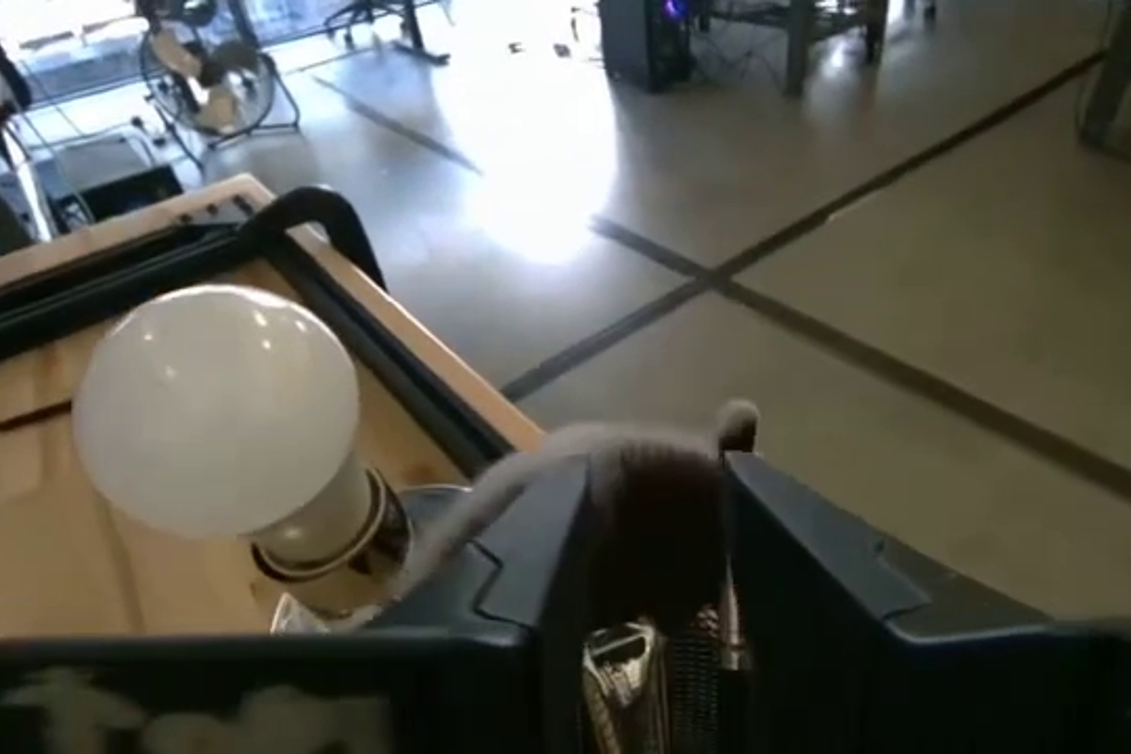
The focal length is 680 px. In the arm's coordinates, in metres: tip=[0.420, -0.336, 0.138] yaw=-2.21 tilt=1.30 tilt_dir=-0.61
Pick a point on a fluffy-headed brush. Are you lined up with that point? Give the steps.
Fluffy-headed brush: pixel (639, 493)
Where the gripper would land, going straight down: (676, 555)
Error right in the image ≈ -0.005 m
Error up in the image ≈ 0.007 m
Image right, in the arm's axes = (cos(yaw), sin(yaw)) = (cos(-2.21), sin(-2.21)) = (-0.597, -0.803)
Image up, in the arm's axes = (-sin(yaw), cos(yaw)) = (0.803, -0.597)
Move = error right * image right + error up * image up = -0.005 * (-0.597, -0.803) + 0.007 * (0.803, -0.597) = (0.009, 0.000) m
Target = tip + move = (0.420, -0.336) + (0.009, 0.000) = (0.429, -0.336) m
Length of the move = sqrt(0.009^2 + 0.000^2) = 0.009 m
Lined up (within 0.02 m)? 0.009 < 0.02, so yes
